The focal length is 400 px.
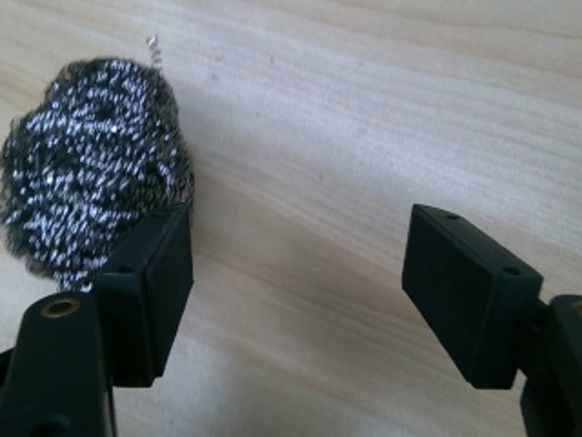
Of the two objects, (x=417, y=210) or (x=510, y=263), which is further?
(x=417, y=210)

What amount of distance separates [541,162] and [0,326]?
0.662 feet

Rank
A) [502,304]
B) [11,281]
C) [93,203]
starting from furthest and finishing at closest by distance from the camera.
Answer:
[11,281], [93,203], [502,304]

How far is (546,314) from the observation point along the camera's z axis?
0.234 feet

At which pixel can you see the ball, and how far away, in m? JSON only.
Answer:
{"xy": [91, 172], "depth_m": 0.096}

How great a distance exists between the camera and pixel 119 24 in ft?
0.49

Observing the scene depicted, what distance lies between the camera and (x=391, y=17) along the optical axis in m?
0.15

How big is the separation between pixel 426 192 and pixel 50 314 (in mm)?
122

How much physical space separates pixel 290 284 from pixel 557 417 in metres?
0.09

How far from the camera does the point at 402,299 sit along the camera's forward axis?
0.455 ft

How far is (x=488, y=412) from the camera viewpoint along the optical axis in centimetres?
13.5

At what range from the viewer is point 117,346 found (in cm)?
7.0

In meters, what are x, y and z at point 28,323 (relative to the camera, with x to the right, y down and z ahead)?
(-0.042, 0.017, 0.060)

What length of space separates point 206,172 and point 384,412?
10.3 cm

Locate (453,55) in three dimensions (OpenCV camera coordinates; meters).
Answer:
(0.060, -0.061, 0.150)

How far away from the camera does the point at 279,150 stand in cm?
14.4

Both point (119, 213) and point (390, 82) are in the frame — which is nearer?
point (119, 213)

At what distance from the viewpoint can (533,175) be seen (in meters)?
0.15
